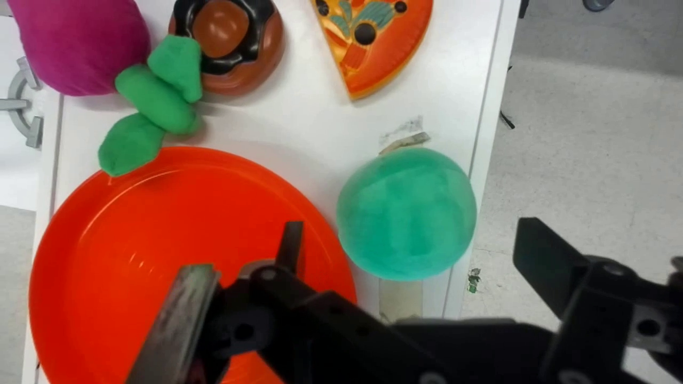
camera to the plate at (160, 229) distance pls
(in centimetres) Leave out the unit.

23.1

camera to the point at (118, 332) distance pls
(in centimetres) Leave out the unit.

23.8

camera to the magenta ball at (80, 46) distance pls
(in centimetres) Leave out the unit.

18.7

